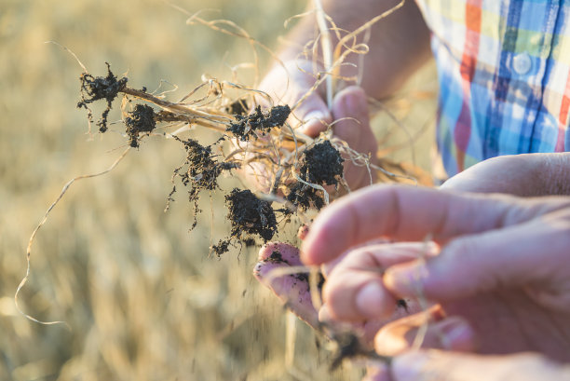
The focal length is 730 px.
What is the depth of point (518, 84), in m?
0.413
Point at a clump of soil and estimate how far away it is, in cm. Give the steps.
Pixel: (199, 171)
Edge pixels: (190, 229), (205, 146)
Span in the image = √((205 − 190)² + (229 − 146)²) = 84 px
Real span ≈ 4.2 cm
Distance from the camera = focal length × real span / span in the image = 730 × 4.2 / 84 = 36.5 cm
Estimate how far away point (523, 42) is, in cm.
40.0
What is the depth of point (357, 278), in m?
0.277
